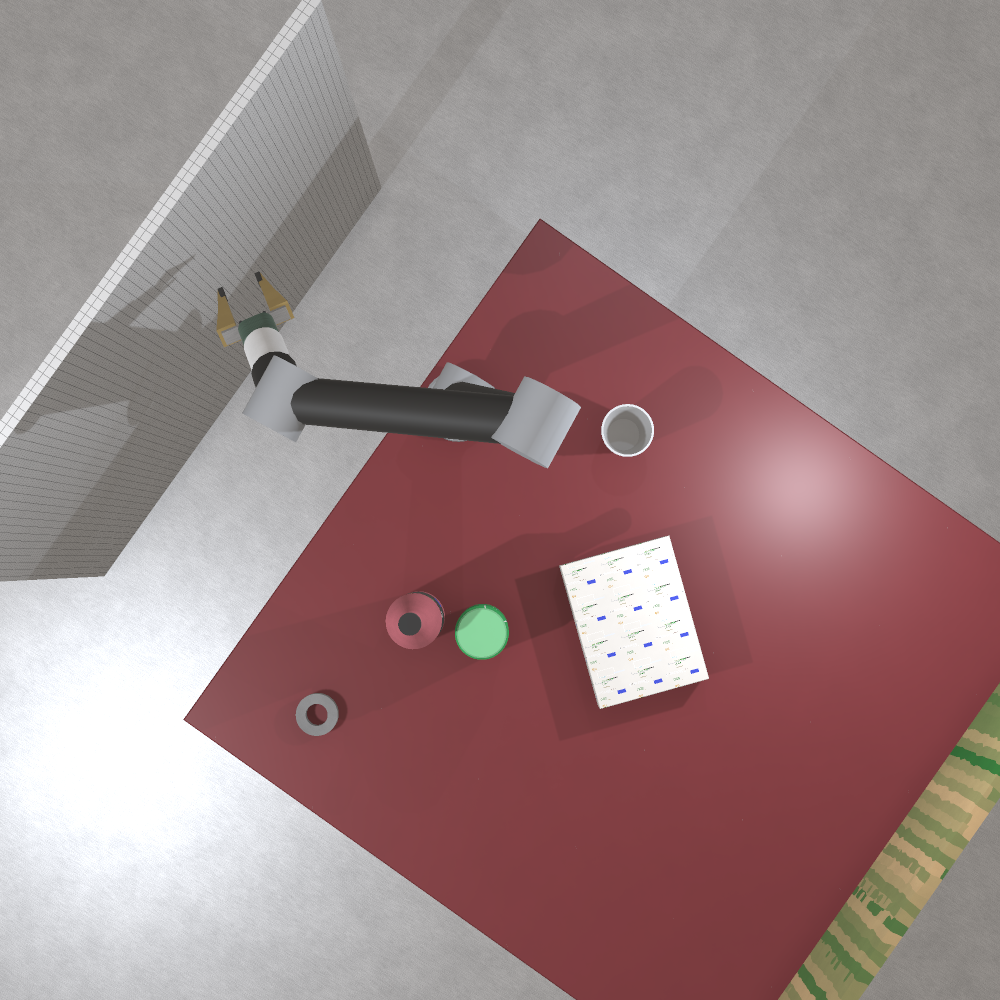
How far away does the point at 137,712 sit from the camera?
3.81m

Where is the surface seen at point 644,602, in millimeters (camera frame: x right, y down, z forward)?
(206, 146, 2830)

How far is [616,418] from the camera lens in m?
2.88

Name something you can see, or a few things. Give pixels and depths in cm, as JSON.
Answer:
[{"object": "jar", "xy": [482, 631], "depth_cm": 276.2}, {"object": "box", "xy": [634, 622], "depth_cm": 282.9}]

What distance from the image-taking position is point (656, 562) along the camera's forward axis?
2832mm

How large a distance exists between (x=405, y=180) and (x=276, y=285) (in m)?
0.46

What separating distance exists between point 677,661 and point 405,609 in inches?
16.60

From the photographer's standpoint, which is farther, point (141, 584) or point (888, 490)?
point (141, 584)

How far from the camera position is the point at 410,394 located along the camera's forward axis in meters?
2.43

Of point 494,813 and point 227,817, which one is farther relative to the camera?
point 227,817

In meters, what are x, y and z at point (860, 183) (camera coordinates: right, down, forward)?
(0.698, -0.613, 3.837)

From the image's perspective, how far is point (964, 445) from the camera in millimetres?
3823

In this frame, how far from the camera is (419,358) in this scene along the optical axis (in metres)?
3.83

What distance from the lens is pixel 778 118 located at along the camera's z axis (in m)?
3.84

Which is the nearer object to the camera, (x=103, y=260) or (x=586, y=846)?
(x=586, y=846)

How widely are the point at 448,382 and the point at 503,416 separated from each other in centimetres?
40.0

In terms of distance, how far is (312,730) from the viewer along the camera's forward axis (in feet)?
9.42

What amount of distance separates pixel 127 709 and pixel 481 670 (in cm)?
115.7
